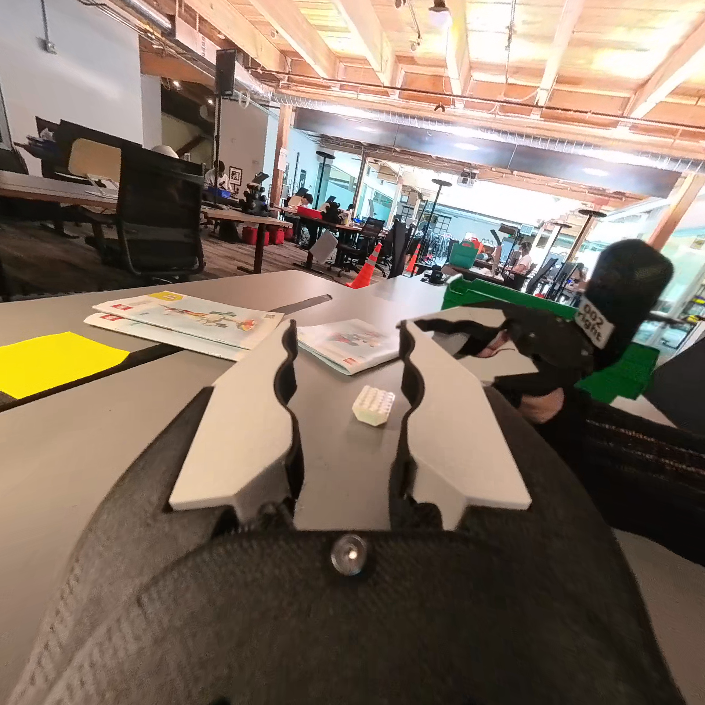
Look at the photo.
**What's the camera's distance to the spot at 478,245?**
4.66 meters

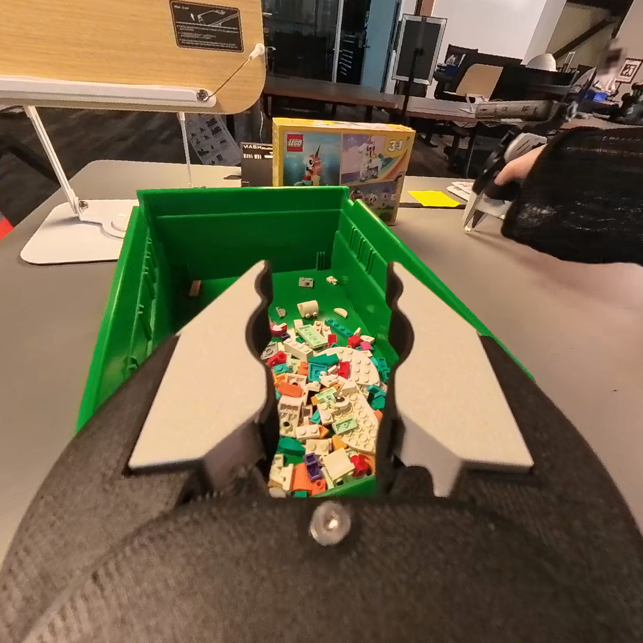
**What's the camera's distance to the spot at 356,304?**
0.35 meters

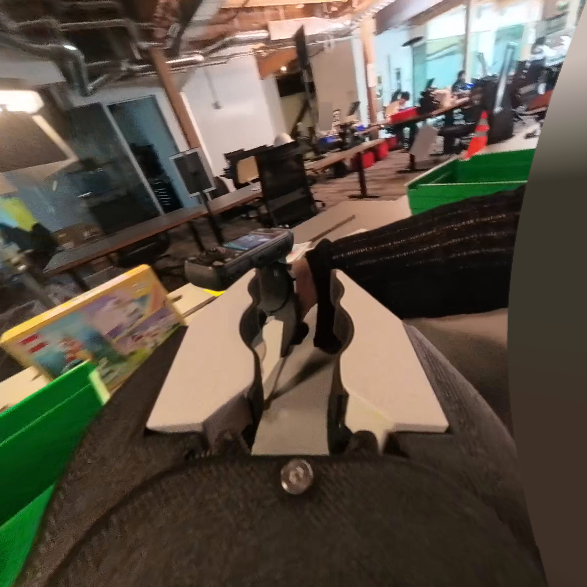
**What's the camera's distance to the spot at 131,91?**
4.84 meters

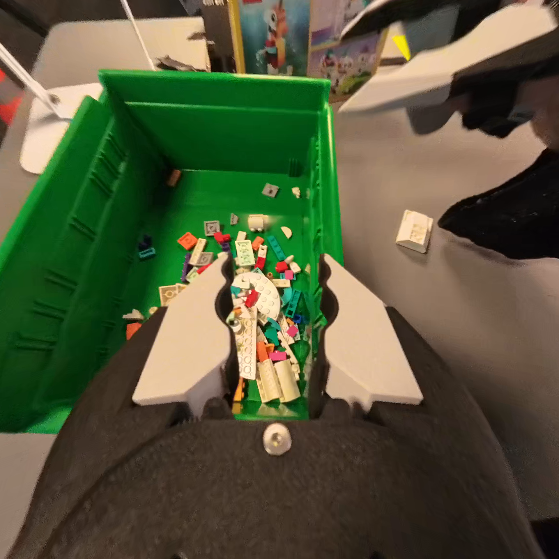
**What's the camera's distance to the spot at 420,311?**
0.24 meters

